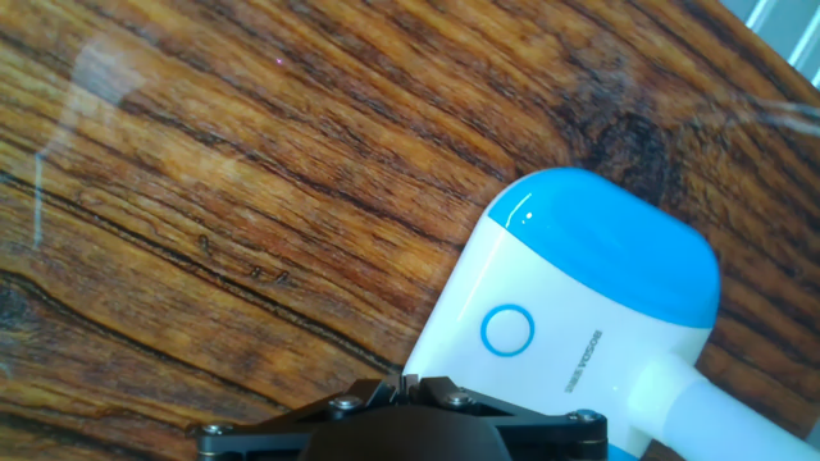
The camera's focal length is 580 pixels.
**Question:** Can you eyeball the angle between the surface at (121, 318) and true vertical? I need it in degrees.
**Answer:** 90 degrees

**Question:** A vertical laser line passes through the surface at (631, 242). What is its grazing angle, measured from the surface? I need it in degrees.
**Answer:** 73 degrees

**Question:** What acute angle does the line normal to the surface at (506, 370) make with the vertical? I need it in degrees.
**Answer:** 8 degrees

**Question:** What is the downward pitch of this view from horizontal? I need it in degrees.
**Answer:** 68 degrees

